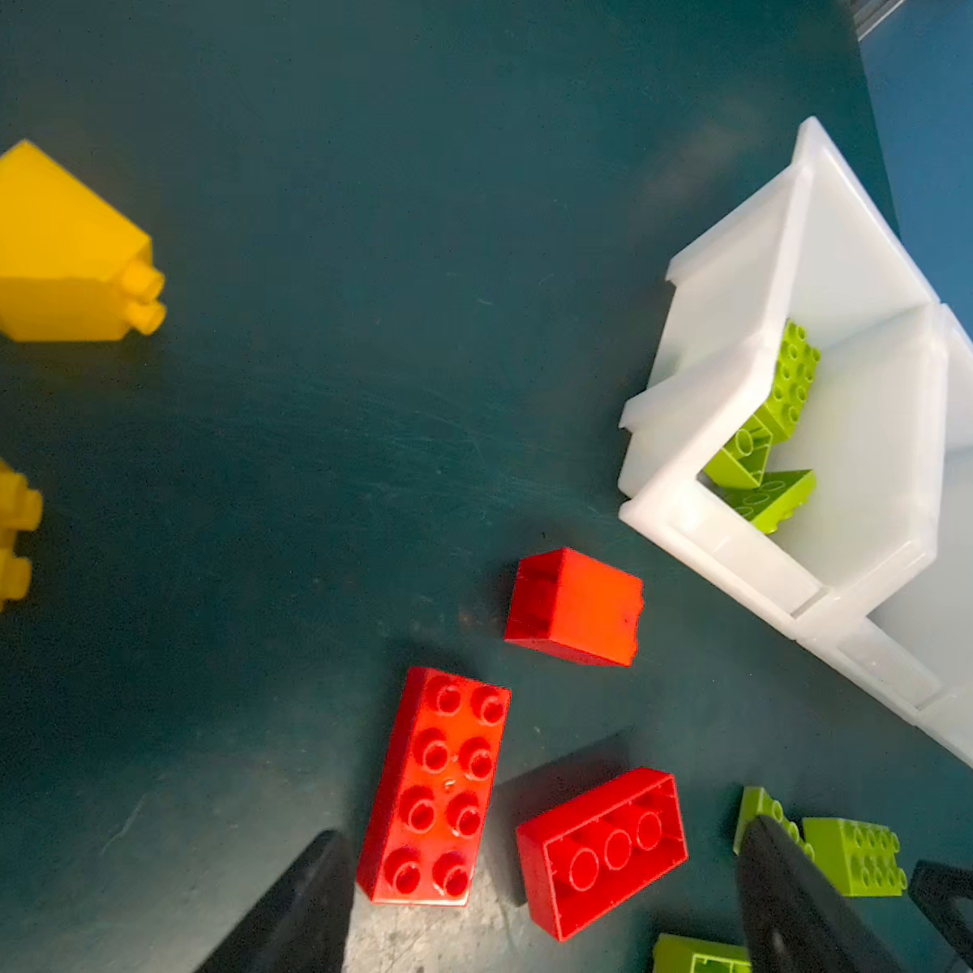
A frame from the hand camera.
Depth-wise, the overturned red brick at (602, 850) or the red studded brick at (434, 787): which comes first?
Going with the red studded brick.

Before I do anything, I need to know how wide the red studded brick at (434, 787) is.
About 1.4 in.

